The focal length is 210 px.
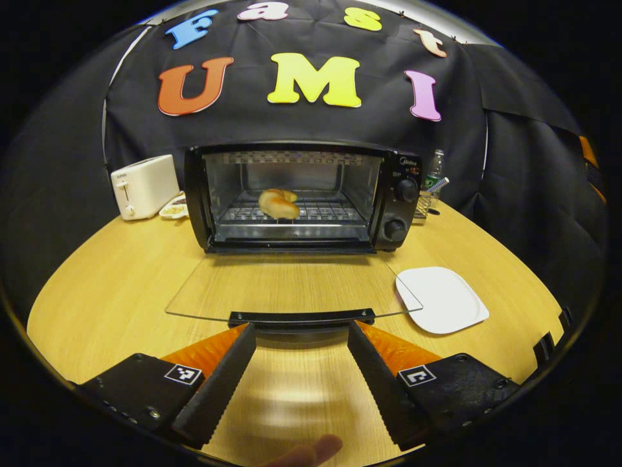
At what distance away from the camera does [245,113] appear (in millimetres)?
544

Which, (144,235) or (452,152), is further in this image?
(452,152)

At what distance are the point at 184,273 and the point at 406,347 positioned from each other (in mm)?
290

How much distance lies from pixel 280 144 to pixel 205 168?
0.105 metres

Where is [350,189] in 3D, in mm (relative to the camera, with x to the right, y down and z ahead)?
(74, -93, 376)

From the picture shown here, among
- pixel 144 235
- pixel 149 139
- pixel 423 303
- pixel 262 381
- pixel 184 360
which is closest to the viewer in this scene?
pixel 184 360

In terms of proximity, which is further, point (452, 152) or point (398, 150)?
point (452, 152)

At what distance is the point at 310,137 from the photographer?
0.615 meters

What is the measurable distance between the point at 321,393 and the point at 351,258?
225 mm

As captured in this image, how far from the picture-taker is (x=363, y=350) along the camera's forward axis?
10.5 cm

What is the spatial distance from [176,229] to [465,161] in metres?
1.051

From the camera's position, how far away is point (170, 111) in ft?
1.546

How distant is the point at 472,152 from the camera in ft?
2.066

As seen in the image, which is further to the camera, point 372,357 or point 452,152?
point 452,152

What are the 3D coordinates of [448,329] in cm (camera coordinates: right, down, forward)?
(16.7, 12.9, 18.3)

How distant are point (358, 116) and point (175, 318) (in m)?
0.774

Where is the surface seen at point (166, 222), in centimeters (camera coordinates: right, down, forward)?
(-32.6, -3.0, 38.4)

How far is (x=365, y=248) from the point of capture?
310 millimetres

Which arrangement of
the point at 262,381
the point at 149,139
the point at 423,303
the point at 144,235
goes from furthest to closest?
the point at 149,139 > the point at 144,235 > the point at 423,303 > the point at 262,381

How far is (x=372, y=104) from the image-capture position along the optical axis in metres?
0.574

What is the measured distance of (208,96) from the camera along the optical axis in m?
0.482

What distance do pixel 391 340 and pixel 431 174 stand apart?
1.904 feet

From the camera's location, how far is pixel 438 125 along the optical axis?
0.605 m
